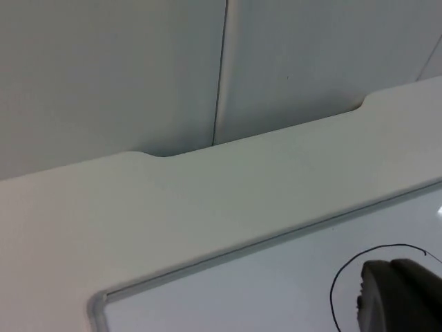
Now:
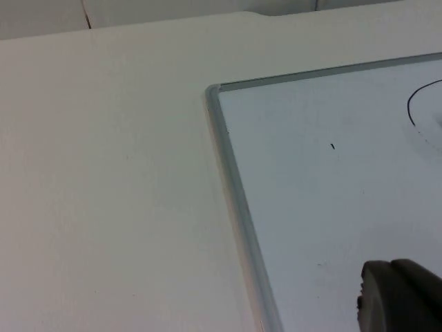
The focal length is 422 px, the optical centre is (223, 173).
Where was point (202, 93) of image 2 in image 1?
[82, 307]
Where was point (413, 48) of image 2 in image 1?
[324, 200]
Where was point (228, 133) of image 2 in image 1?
out of view
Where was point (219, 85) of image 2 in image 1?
[104, 295]
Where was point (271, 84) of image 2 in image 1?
[171, 281]
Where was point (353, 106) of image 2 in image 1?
[270, 308]
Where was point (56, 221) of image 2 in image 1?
out of view
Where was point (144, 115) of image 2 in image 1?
out of view
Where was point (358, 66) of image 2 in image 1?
[269, 239]
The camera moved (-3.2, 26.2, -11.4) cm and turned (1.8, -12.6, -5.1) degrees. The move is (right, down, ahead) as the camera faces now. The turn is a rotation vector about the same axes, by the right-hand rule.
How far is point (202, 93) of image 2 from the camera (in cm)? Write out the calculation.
In image 1: (82, 307)
Lens distortion: small
Without the rotation = (82, 307) rotated by (-1.8, 12.6, 5.1) degrees = (167, 306)
Shift in y = 306 - 93 = 213 px
Pixels from centre = 306 - 173 = 133 px
Depth = (focal length * move down - pixels from centre * move ahead) / shift = (422 * 26.2 - 133 * (-11.4)) / 213 = (11056.4 - (-1516.2)) / 213 = 12572.6 / 213 = 59.0 cm
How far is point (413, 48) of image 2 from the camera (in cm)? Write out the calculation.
In image 1: (324, 200)
Lens distortion: small
Without the rotation = (324, 200) rotated by (-1.8, 12.6, 5.1) degrees = (426, 230)
Shift in y = 230 - 48 = 182 px
Pixels from centre = 230 - 173 = 57 px
Depth = (focal length * move down - pixels from centre * move ahead) / shift = (422 * 26.2 - 57 * (-11.4)) / 182 = (11056.4 - (-649.8)) / 182 = 11706.2 / 182 = 64.3 cm
